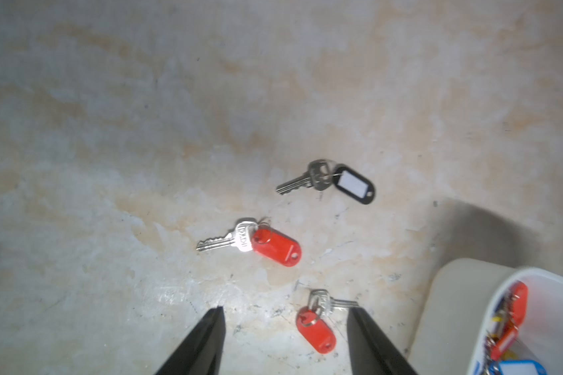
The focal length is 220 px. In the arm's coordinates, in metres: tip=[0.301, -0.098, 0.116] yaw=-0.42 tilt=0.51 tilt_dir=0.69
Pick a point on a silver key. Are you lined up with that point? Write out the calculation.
Silver key: pixel (239, 238)
Where the gripper would land: (265, 252)
Gap right in the picture ≈ -0.022 m
Gap up in the picture ≈ 0.012 m
Picture right, in the arm's axes = (cos(yaw), sin(yaw)) = (cos(-0.42), sin(-0.42)) = (0.913, -0.408)
Picture up, in the arm's axes = (-sin(yaw), cos(yaw)) = (0.408, 0.913)
Move = gap right * picture right + gap up * picture up = -0.022 * (0.913, -0.408) + 0.012 * (0.408, 0.913) = (-0.015, 0.020) m
New position = tip + move = (0.301, -0.098) + (-0.015, 0.020) = (0.286, -0.078) m
Length of the move = sqrt((-0.015)^2 + 0.020^2) = 0.025 m
Lined up (within 0.02 m)? 0.025 >= 0.02, so no
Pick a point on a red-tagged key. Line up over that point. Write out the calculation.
Red-tagged key: pixel (312, 326)
Where the gripper would land: (265, 252)
Gap right in the picture ≈ 0.043 m
Gap up in the picture ≈ -0.069 m
Picture right, in the arm's axes = (cos(yaw), sin(yaw)) = (cos(-0.42), sin(-0.42)) = (0.913, -0.408)
Picture up, in the arm's axes = (-sin(yaw), cos(yaw)) = (0.408, 0.913)
Move = gap right * picture right + gap up * picture up = 0.043 * (0.913, -0.408) + (-0.069) * (0.408, 0.913) = (0.011, -0.081) m
New position = tip + move = (0.301, -0.098) + (0.011, -0.081) = (0.312, -0.179) m
Length of the move = sqrt(0.011^2 + (-0.081)^2) = 0.082 m
Lined up to begin with (within 0.02 m)? 0.082 >= 0.02, so no
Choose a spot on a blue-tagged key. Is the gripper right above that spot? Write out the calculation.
Blue-tagged key: pixel (509, 372)
Where the gripper would land: (265, 252)
Gap right in the picture ≈ 0.275 m
Gap up in the picture ≈ -0.145 m
Picture right, in the arm's axes = (cos(yaw), sin(yaw)) = (cos(-0.42), sin(-0.42)) = (0.913, -0.408)
Picture up, in the arm's axes = (-sin(yaw), cos(yaw)) = (0.408, 0.913)
Move = gap right * picture right + gap up * picture up = 0.275 * (0.913, -0.408) + (-0.145) * (0.408, 0.913) = (0.192, -0.245) m
New position = tip + move = (0.301, -0.098) + (0.192, -0.245) = (0.493, -0.343) m
Length of the move = sqrt(0.192^2 + (-0.245)^2) = 0.311 m
Lined up (within 0.02 m)? 0.311 >= 0.02, so no
